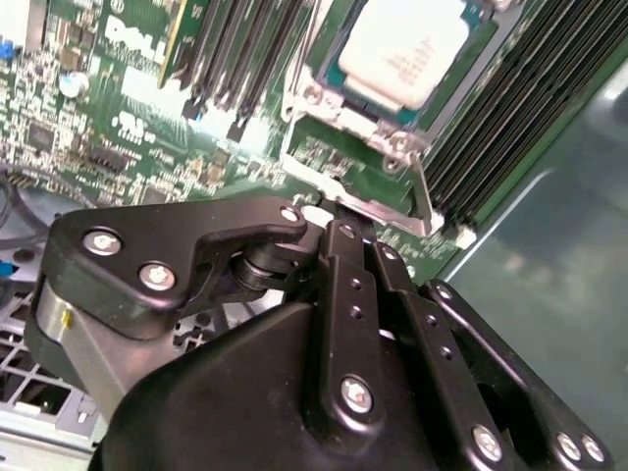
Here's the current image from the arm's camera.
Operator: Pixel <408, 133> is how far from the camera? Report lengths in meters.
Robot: Roughly 0.184 m.
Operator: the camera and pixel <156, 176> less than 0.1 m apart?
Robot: No.
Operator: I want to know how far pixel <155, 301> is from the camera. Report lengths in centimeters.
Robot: Roughly 6.9 cm.
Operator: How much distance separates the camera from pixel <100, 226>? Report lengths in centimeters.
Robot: Roughly 7.7 cm.
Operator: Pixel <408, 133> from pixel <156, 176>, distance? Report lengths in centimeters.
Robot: Roughly 12.8 cm.
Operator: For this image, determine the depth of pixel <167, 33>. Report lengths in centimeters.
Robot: Roughly 16.5 cm.
